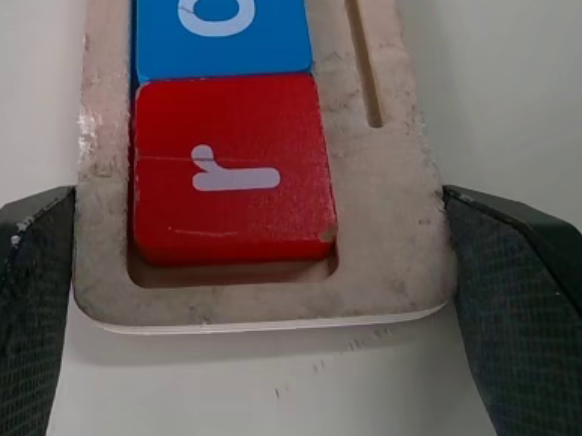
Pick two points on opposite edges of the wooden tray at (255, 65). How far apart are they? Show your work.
True span ≈ 5.9 cm
Edge pixels: (84, 65), (411, 65)
Span in pixels = 411 - 84 = 327 px
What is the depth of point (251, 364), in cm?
9.6
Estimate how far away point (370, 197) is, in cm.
9.7
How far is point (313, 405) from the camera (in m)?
0.09
